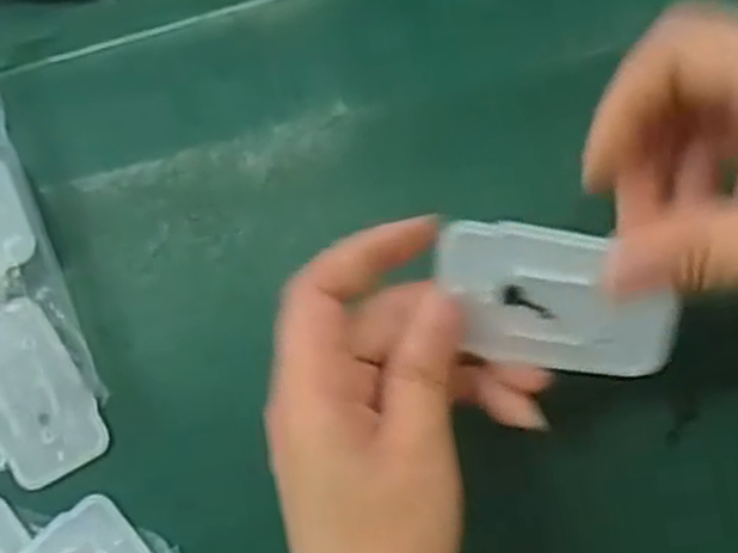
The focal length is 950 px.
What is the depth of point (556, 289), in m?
0.279
